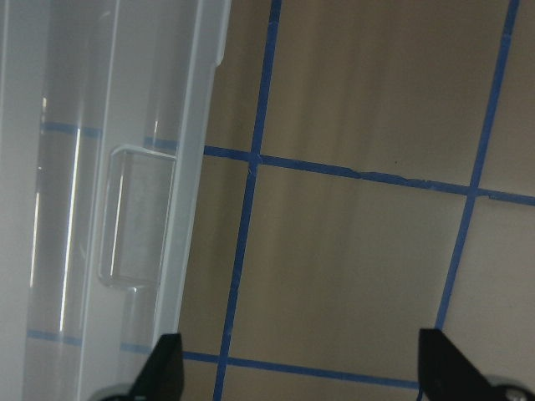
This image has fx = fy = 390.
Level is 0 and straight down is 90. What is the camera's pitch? ~79 deg
